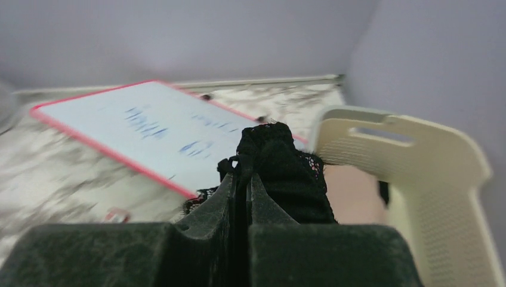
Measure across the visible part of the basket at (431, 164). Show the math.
Actual size ~ 20.7 cm
Opposite edges: (388, 220), (476, 144)
Apparent size = sqrt((476 - 388)**2 + (220 - 144)**2) = 116 px
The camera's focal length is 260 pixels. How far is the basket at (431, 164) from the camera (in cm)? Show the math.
Depth = focal length * actual size / apparent size = 260 * 20.7 / 116 = 46.4 cm
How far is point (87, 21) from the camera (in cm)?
52.1
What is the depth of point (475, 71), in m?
0.396
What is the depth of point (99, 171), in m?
0.529
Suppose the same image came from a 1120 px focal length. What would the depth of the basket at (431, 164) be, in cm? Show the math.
Depth = focal length * actual size / apparent size = 1120 * 20.7 / 116 = 199.9 cm
